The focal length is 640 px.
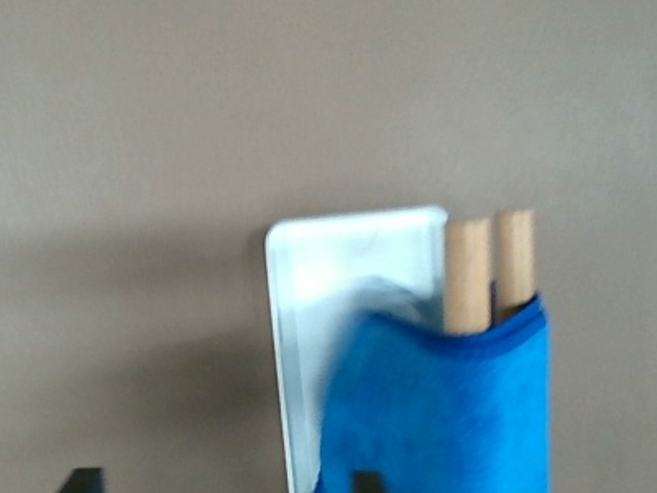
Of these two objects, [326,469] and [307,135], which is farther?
[307,135]

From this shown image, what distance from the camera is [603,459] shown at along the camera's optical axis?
426 millimetres

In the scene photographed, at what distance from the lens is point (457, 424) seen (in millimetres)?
233

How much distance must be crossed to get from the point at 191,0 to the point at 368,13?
0.323 ft

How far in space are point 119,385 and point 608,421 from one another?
313 mm

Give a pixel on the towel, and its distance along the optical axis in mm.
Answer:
(457, 426), 233 mm

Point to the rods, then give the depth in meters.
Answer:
[472, 268], 0.226 meters

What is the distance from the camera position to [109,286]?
31.1 centimetres

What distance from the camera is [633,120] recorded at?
43.0 cm

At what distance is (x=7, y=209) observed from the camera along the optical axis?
29.4 cm

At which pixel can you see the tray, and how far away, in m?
(312,280), 0.345 m

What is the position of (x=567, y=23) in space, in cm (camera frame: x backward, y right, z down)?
(-41.1, 14.4, -13.5)

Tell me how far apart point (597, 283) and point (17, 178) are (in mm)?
349

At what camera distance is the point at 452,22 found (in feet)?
1.25

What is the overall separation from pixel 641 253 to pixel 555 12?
0.16 m

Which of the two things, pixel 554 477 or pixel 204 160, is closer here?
pixel 204 160

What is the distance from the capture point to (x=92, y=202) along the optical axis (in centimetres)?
30.9

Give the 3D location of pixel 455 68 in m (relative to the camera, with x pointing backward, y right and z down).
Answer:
(-0.382, 0.072, -0.102)

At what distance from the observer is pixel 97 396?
0.31 meters
